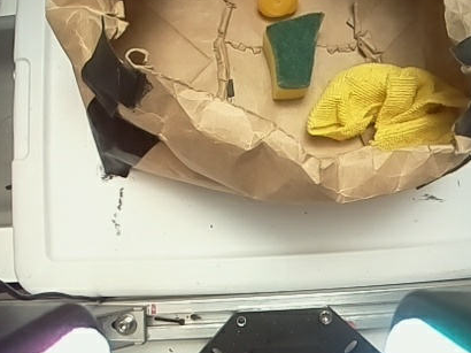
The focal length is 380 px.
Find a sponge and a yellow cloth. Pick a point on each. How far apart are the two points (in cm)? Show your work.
Sponge: pixel (290, 39), depth ≈ 28.5 cm
Yellow cloth: pixel (346, 106), depth ≈ 27.0 cm
Offset across the image ≈ 6.6 cm
Depth offset = 28.5 − 27.0 = 1.5 cm
Distance = √(offset across the image² + depth offset²) = √(6.6² + 1.5²) = 6.8 cm
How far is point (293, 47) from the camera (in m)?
0.284
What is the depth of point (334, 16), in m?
0.302
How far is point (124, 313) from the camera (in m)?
0.300
